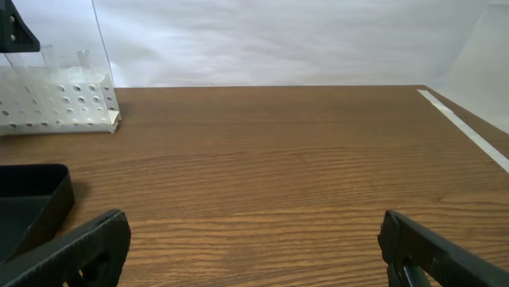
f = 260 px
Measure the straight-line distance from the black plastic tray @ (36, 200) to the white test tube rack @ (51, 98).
Estimated: 16.9 cm.
